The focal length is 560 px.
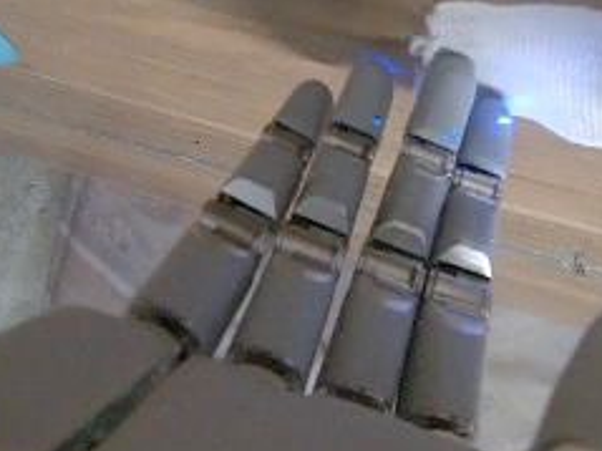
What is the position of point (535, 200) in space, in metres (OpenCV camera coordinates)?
(0.103, -0.010, 0.233)

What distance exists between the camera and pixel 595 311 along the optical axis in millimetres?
424

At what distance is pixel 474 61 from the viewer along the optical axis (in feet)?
0.468

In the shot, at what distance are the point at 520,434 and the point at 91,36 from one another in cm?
48.9

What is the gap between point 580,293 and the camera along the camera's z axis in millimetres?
376

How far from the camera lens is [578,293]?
0.381m

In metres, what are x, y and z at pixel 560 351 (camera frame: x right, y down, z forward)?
(0.267, 0.119, 0.533)

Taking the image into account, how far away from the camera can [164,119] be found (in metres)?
0.331

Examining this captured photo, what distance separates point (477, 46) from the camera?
13.7cm

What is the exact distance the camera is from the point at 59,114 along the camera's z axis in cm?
42.0

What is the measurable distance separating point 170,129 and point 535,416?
424mm

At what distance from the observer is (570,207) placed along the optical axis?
22.7 centimetres

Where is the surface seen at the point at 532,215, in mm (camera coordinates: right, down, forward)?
(111, -4, 255)

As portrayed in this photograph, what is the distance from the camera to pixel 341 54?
176 millimetres
